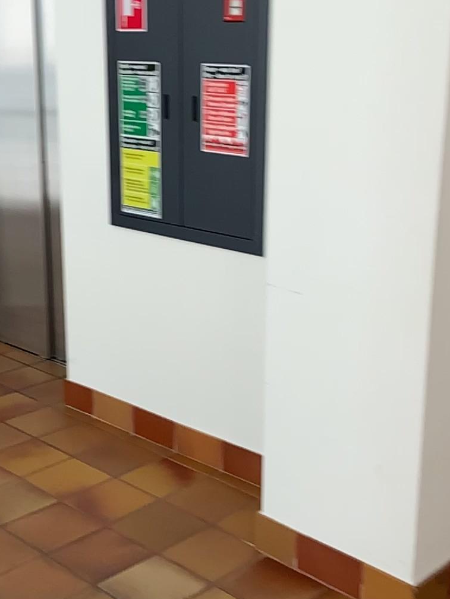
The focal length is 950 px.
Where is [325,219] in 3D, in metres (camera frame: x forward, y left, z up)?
(2.63, -0.28, 0.22)

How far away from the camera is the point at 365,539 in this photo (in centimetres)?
273

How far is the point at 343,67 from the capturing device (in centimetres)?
248

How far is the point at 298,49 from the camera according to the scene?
260cm

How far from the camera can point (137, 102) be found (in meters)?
3.55

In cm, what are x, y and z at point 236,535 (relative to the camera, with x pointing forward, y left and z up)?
(310, -4, -77)

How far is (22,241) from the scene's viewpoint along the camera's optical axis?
478cm

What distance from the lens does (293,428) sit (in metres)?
2.87

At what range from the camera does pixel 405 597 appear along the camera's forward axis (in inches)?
104

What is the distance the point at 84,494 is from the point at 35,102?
204cm

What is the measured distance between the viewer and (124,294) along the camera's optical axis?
381cm

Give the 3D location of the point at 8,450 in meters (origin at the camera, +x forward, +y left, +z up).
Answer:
(3.72, 0.85, -0.60)

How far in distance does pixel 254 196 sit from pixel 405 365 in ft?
3.20

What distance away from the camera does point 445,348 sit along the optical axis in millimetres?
2468
